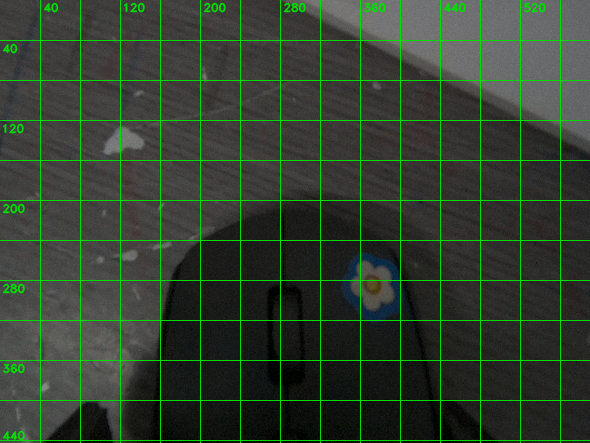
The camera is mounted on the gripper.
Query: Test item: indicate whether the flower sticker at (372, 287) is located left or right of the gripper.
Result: right
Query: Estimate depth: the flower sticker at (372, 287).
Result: 0.086 meters
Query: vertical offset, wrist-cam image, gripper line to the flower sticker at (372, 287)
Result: 0.032 meters up
